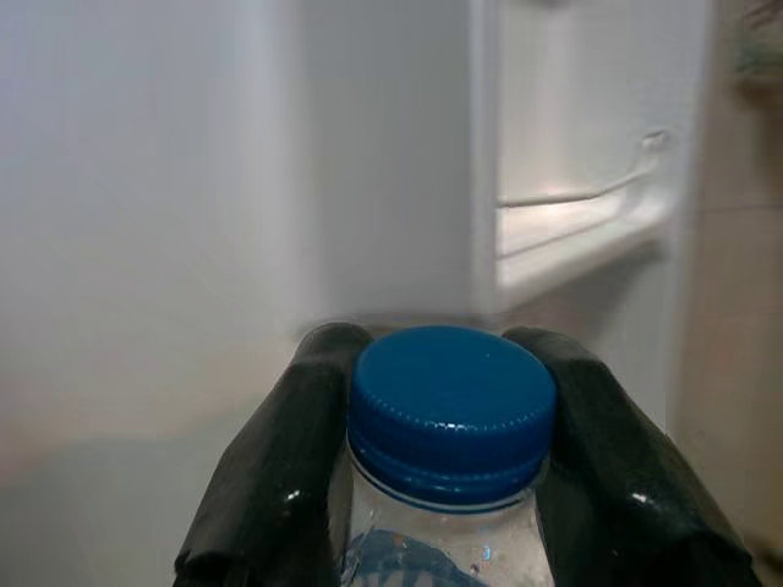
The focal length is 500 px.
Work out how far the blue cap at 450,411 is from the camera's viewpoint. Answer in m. 0.064 metres
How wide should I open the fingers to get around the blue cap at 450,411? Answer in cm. 2.7 centimetres
